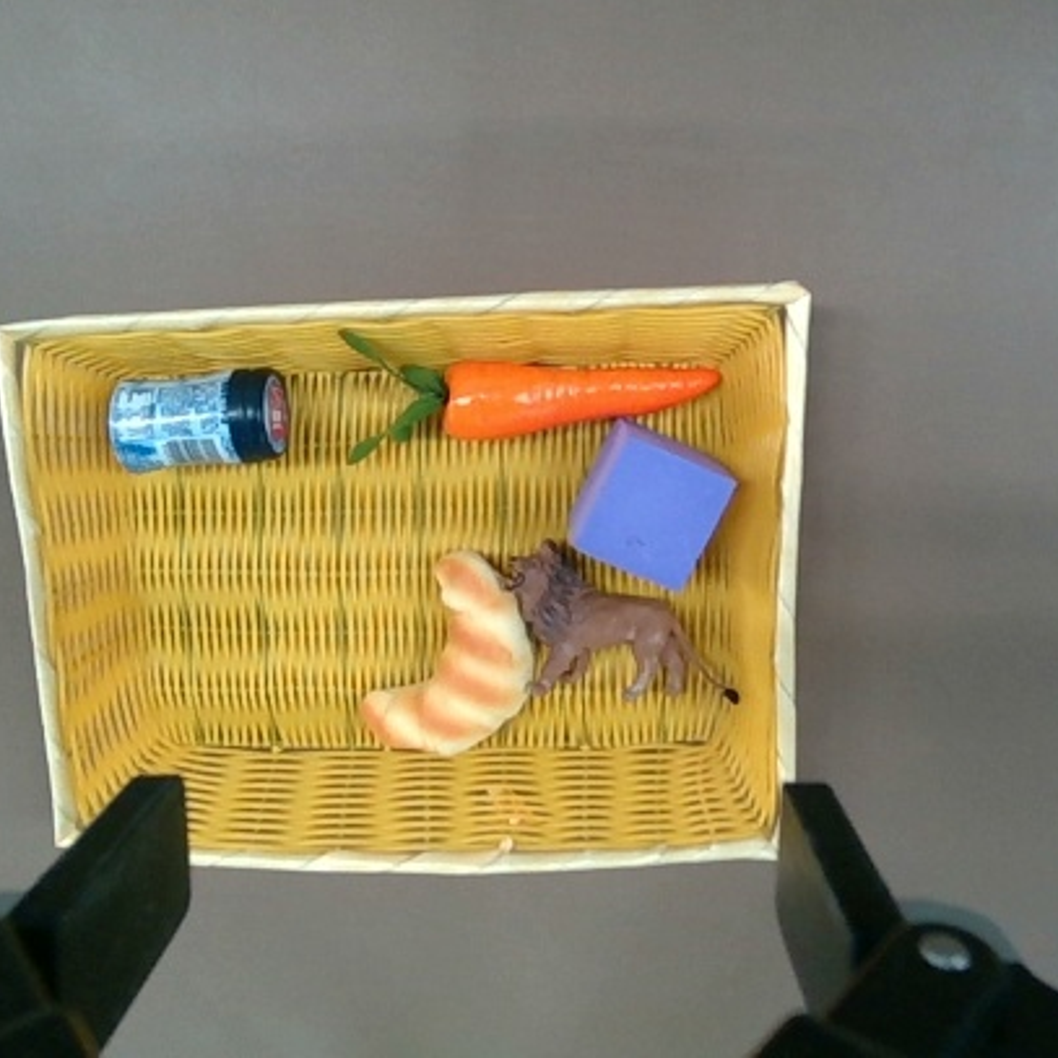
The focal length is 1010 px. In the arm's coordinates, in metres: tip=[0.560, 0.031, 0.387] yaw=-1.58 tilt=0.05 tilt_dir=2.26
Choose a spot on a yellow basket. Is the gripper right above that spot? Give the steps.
Yellow basket: pixel (50, 643)
Where the gripper would land: (558, 446)
Error right in the image ≈ -0.259 m
Error up in the image ≈ -0.090 m
Image right, in the arm's axes = (cos(yaw), sin(yaw)) = (cos(-1.58), sin(-1.58)) = (-0.009, -1.000)
Image up, in the arm's axes = (-sin(yaw), cos(yaw)) = (1.000, -0.009)
Move = error right * image right + error up * image up = -0.259 * (-0.009, -1.000) + (-0.090) * (1.000, -0.009) = (-0.088, 0.260) m
Goal = tip + move = (0.560, 0.031) + (-0.088, 0.260) = (0.472, 0.291) m
Length of the move = sqrt((-0.088)^2 + 0.260^2) = 0.274 m
Lined up (within 0.02 m)? 0.274 >= 0.02, so no
